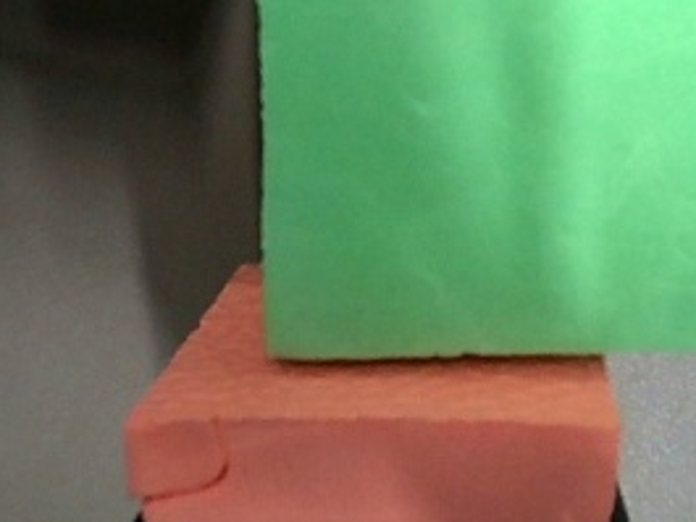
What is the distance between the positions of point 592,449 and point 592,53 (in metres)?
0.047

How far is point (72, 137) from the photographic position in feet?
0.608

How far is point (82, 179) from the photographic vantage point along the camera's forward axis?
18.8 cm

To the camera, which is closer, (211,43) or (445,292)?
(445,292)

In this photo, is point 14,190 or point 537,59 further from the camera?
point 14,190

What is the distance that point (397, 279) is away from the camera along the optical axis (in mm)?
125

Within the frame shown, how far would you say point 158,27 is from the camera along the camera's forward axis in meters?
0.176

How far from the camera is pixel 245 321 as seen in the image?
0.501 ft

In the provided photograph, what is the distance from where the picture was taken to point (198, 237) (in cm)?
19.0

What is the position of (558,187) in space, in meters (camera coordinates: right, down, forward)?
(0.025, -0.009, 0.119)

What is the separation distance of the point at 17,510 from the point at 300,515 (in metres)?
0.106

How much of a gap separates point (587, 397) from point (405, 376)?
2.3cm

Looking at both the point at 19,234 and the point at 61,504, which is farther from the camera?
the point at 61,504

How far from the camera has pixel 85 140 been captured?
18.5 cm

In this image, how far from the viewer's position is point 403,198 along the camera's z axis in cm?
12.2

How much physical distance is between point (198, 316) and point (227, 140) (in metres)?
0.035

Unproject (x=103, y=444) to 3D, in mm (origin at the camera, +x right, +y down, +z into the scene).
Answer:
(-47, 35, 208)
